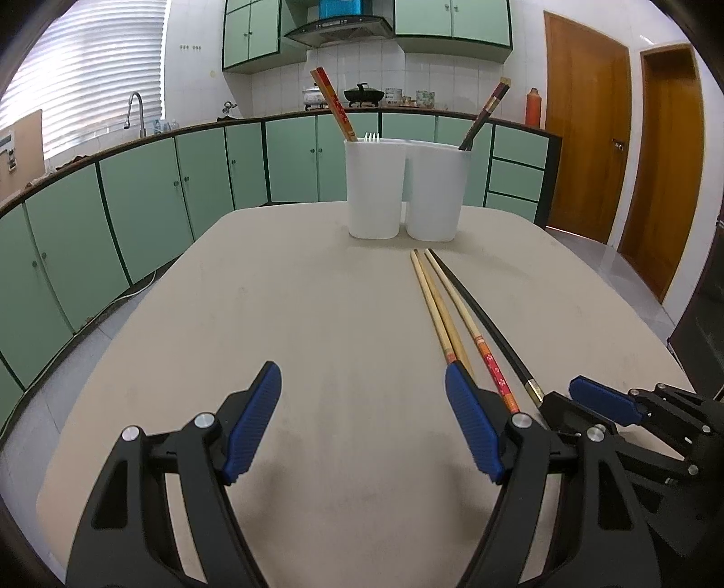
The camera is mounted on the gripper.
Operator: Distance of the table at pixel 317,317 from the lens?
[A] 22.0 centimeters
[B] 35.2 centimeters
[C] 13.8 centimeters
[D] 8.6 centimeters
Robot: [A] 22.0 centimeters
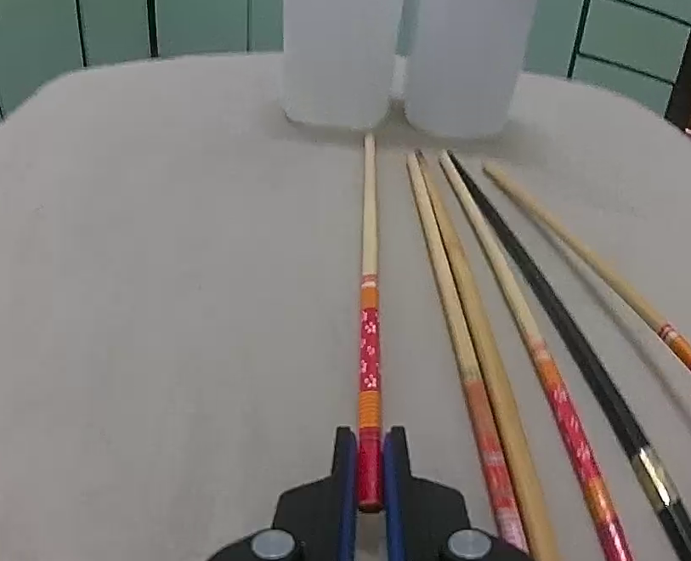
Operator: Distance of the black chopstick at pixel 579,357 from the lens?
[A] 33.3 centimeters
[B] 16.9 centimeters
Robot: [B] 16.9 centimeters
